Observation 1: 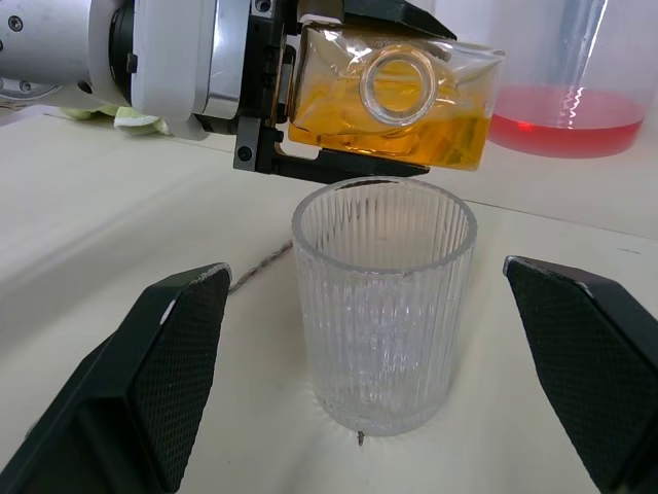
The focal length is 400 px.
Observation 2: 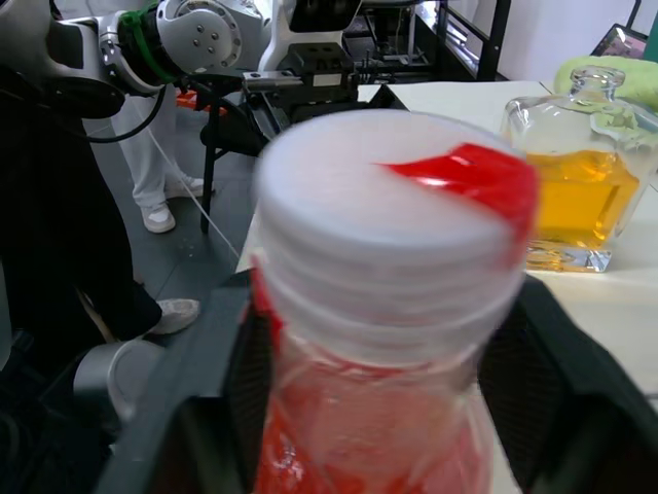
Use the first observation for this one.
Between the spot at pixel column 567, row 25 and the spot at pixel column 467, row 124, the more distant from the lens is the spot at pixel column 567, row 25.
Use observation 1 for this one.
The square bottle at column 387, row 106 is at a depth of 16.4 cm.
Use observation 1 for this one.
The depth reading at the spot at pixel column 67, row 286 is 26.8 cm.
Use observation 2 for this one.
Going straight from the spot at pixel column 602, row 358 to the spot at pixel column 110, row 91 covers 38.0 cm.
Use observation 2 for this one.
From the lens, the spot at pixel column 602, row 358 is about 6.3 cm away.
